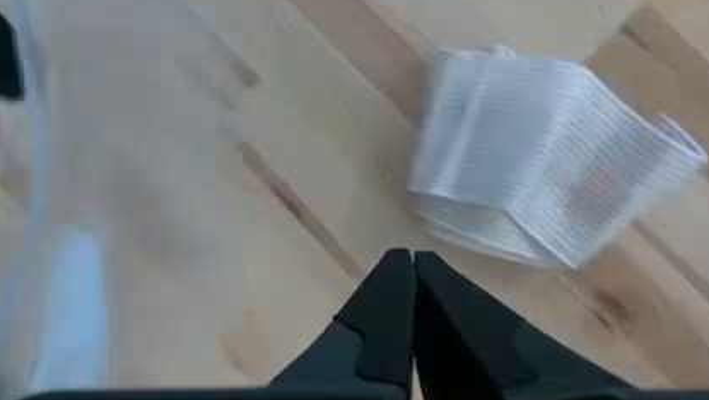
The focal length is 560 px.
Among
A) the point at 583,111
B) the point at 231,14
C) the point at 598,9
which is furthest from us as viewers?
the point at 231,14

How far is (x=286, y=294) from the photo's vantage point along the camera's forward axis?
33.4 cm

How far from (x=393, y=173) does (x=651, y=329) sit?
0.162 m

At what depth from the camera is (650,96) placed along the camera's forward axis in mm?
286

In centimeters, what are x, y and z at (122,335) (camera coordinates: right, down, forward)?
(-14.8, 8.7, 35.7)

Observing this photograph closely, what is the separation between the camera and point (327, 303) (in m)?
0.329

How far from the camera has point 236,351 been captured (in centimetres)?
34.2

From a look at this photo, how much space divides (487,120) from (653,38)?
106 mm

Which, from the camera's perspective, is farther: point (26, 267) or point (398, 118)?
point (26, 267)

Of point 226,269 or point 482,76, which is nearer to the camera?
point 482,76

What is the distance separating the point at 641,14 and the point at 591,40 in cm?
2.8

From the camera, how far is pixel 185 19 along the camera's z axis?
1.097 feet

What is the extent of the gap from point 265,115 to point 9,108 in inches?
7.03

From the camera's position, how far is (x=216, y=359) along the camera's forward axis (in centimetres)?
34.6

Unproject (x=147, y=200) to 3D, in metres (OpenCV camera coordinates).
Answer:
(-0.129, 0.000, 0.347)

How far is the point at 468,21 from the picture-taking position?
0.302 m

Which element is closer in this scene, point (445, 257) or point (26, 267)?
point (445, 257)

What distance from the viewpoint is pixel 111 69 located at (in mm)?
346

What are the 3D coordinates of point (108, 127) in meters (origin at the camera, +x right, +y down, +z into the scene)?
(-0.156, -0.046, 0.349)

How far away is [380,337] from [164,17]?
0.320 meters

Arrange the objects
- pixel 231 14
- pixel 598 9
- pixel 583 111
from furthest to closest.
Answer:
1. pixel 231 14
2. pixel 598 9
3. pixel 583 111

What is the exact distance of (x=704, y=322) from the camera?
11.39 inches

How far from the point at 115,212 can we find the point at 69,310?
0.237ft
